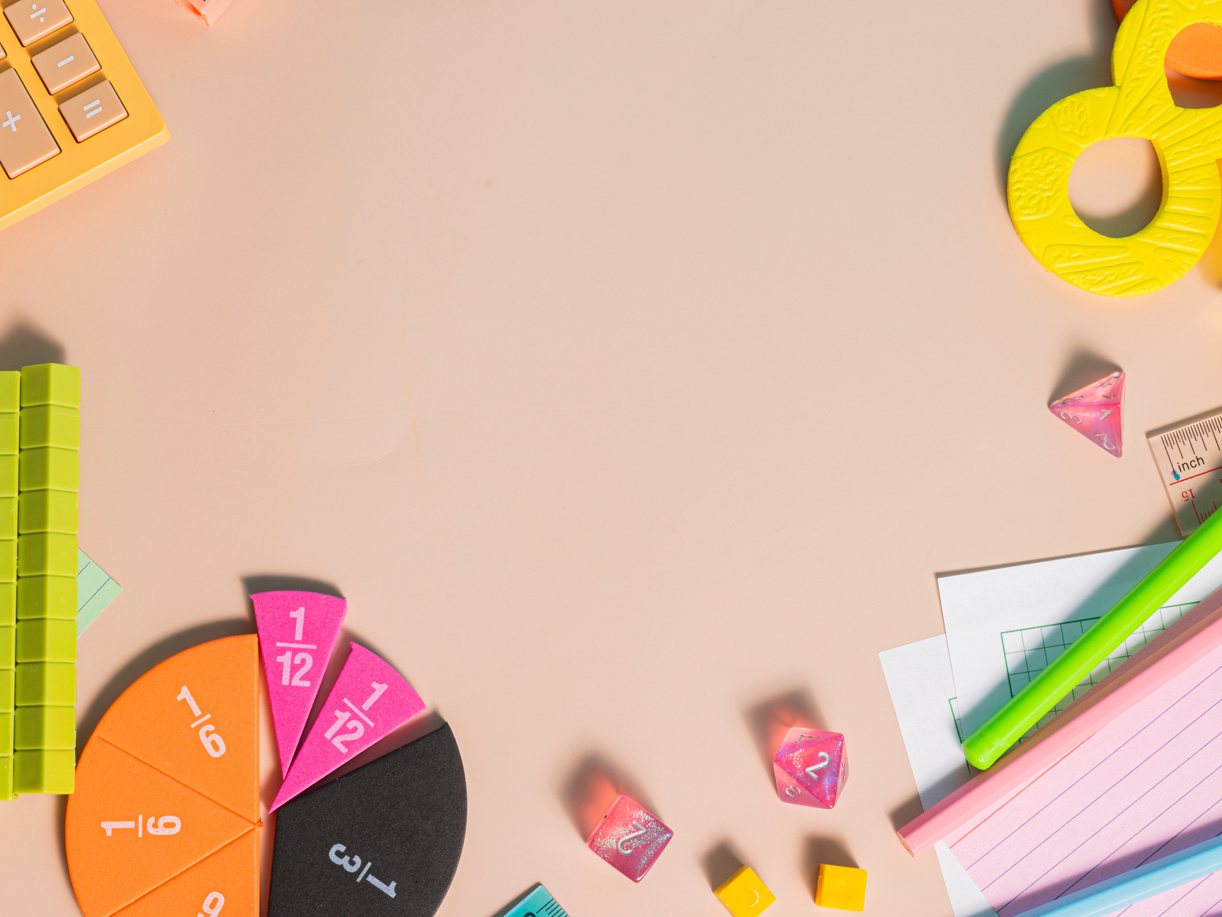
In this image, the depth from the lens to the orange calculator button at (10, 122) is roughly 26.6 centimeters.
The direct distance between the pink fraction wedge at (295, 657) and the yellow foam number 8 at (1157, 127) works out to 23.1 centimeters.
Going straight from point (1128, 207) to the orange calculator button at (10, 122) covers 25.5 centimeters.
